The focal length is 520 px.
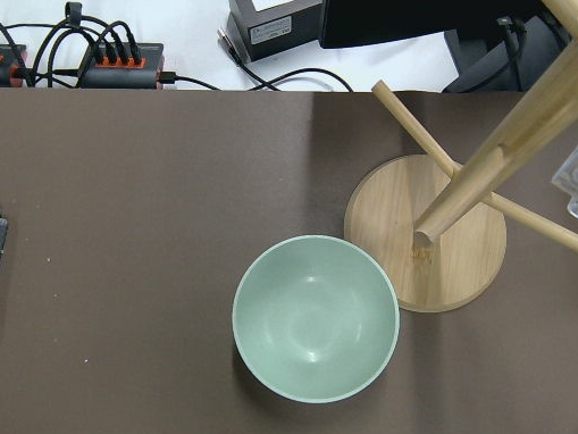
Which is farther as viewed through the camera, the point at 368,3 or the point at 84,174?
the point at 84,174

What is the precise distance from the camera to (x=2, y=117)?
0.533 m

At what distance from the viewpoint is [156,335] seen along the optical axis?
0.473 meters

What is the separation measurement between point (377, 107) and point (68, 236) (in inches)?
12.91

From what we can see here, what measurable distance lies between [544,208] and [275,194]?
260mm

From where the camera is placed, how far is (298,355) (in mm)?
458

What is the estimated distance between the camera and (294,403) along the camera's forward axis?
45.6cm

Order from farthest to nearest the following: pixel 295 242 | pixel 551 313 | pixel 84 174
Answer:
pixel 84 174 > pixel 551 313 > pixel 295 242

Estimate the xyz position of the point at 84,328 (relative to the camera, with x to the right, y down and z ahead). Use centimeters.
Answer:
(-18.6, 10.2, 47.5)

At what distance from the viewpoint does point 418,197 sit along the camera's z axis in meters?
0.499

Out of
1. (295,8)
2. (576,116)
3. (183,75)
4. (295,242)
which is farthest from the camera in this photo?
(183,75)

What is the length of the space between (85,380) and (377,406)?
259mm

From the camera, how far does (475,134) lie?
527 millimetres

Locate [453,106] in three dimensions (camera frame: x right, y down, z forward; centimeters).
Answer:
(16.7, -11.2, 53.6)

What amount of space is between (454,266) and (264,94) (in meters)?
0.252

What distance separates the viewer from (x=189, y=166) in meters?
0.518

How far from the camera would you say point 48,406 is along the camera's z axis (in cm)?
45.6

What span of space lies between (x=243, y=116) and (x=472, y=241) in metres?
0.254

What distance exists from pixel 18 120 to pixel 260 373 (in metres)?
0.354

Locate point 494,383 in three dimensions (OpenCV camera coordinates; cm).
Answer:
(18.2, 14.8, 46.1)

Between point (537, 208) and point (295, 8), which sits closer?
point (537, 208)

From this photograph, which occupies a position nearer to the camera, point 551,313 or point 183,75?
point 551,313

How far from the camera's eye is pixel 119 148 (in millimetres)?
524
